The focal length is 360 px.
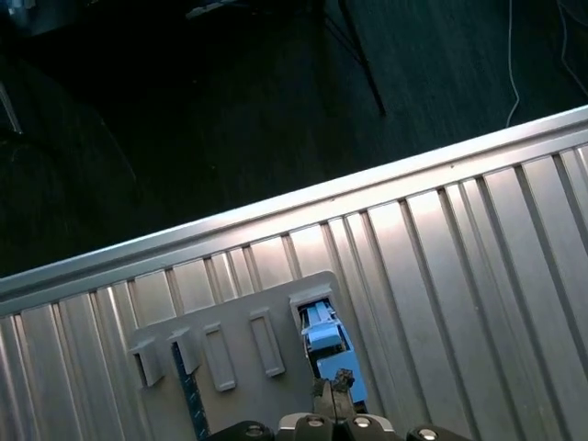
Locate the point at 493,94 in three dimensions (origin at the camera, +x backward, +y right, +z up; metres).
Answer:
(-1.186, 0.659, 0.429)

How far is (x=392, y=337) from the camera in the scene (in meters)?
0.345

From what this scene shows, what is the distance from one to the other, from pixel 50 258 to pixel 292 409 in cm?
119.5

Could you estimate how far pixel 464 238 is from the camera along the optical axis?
13.82 inches

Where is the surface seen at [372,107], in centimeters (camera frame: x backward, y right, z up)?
(-119.3, 25.8, 38.3)

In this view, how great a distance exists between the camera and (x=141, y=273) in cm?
35.3

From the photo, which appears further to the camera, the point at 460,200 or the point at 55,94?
the point at 55,94

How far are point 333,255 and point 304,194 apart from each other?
0.217 ft

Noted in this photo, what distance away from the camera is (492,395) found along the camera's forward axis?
34.0 cm

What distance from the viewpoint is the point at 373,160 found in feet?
3.886

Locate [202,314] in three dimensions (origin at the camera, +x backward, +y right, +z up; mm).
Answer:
(-343, -86, -85)

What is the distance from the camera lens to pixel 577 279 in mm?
346

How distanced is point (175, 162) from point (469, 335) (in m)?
1.079

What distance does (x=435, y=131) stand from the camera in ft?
3.884

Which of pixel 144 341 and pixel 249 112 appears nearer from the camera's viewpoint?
pixel 144 341

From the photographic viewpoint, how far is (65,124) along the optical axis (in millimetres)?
1234

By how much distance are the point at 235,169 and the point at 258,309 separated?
91.0 centimetres

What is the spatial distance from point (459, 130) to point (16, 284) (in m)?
1.219

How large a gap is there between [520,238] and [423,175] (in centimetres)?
11.1

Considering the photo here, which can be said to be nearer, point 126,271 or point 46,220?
point 126,271

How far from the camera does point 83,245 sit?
1.204 metres
